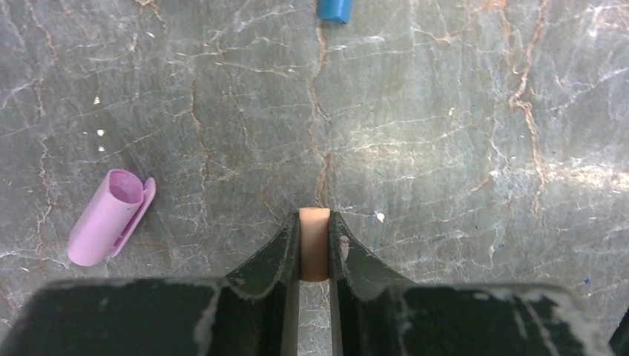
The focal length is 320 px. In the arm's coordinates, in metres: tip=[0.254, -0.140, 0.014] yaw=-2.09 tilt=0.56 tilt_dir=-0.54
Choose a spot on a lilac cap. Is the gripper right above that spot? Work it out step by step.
Lilac cap: at (116, 208)
Going straight down, the gripper lands at: (315, 218)
Offset right in the image ≈ -0.080 m
Offset up in the image ≈ 0.014 m
Image right, in the arm's axes = (cos(yaw), sin(yaw)) = (cos(-2.09), sin(-2.09)) = (-0.496, -0.868)
Image up, in the arm's axes = (-sin(yaw), cos(yaw)) = (0.868, -0.496)
Move = offset right × image right + offset up × image up = -0.080 × (-0.496, -0.868) + 0.014 × (0.868, -0.496) = (0.052, 0.062) m
New position = tip + move = (0.254, -0.140) + (0.052, 0.062) = (0.306, -0.078) m
Length of the move = √(0.052² + 0.062²) = 0.081 m
Lined up (within 0.02 m)? 0.081 ≥ 0.02, so no
